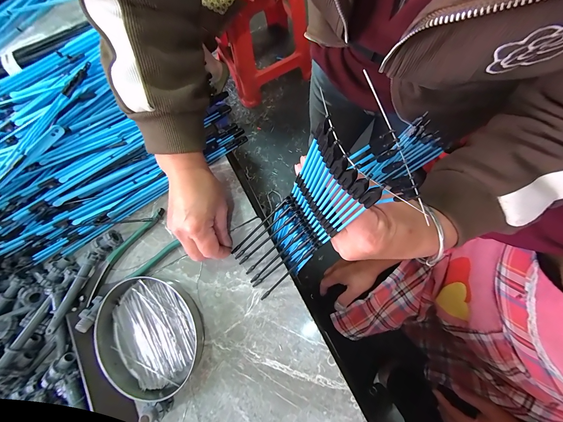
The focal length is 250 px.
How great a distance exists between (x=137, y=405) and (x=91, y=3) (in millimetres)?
411

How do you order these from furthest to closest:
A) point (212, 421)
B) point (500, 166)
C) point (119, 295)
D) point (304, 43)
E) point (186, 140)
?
1. point (304, 43)
2. point (119, 295)
3. point (212, 421)
4. point (186, 140)
5. point (500, 166)

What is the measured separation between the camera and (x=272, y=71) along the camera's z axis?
45.31 inches

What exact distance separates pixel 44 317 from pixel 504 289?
59.5cm

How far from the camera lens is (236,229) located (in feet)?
1.06

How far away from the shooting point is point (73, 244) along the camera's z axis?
32.9 centimetres

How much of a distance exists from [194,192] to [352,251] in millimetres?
169

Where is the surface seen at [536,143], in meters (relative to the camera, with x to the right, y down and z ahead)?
(0.208, -0.055, 0.201)

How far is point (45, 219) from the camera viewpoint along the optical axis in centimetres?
32.3

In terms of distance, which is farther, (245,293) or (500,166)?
(245,293)

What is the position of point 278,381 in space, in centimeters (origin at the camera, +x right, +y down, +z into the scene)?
(-0.4, 19.4, 27.9)

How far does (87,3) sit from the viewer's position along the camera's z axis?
7.83 inches

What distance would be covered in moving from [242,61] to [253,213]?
101.2cm

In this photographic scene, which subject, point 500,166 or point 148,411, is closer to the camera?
point 500,166

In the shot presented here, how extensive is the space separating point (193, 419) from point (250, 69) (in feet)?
4.02

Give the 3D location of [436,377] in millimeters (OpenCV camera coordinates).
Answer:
(328, 353, 519)

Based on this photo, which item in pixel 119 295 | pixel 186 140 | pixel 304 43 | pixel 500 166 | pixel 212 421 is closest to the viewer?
pixel 500 166

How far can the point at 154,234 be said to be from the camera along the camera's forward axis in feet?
1.09

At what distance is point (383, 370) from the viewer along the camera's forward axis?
0.81 meters

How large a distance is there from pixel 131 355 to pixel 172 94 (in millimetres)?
301

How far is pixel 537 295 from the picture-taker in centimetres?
28.4

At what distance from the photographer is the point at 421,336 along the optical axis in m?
0.60
